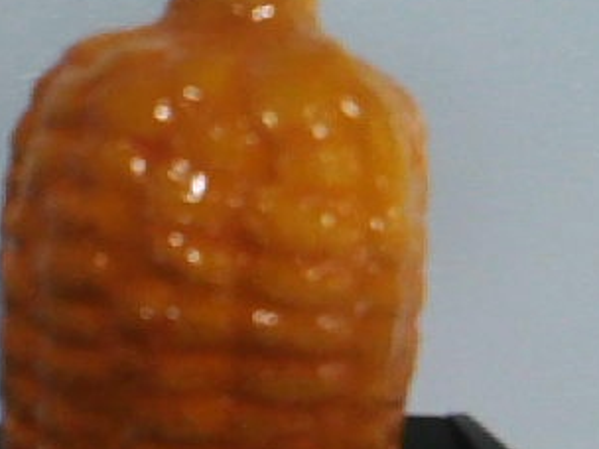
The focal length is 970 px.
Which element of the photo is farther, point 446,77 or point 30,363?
point 446,77

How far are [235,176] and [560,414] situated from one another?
0.598 feet

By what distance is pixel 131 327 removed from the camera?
0.08 meters

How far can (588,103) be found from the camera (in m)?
0.25

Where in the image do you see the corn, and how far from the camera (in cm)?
(215, 276), 7.9 cm

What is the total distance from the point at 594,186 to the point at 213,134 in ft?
0.61

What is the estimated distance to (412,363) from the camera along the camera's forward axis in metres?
0.21

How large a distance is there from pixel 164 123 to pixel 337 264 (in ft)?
0.06

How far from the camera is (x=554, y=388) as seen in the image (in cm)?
24.2

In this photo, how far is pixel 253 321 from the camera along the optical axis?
8.0 centimetres

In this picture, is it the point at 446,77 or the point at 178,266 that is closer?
the point at 178,266

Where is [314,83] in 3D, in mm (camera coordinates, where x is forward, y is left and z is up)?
(84, -1, 12)

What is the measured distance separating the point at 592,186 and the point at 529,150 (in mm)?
17

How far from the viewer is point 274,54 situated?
0.278 ft

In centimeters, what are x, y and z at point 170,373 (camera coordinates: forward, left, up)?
(7.9, 1.1, -1.2)

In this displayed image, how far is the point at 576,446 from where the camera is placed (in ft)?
0.79

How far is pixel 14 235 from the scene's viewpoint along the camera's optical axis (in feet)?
0.28

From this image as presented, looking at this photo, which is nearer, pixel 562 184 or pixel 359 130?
pixel 359 130
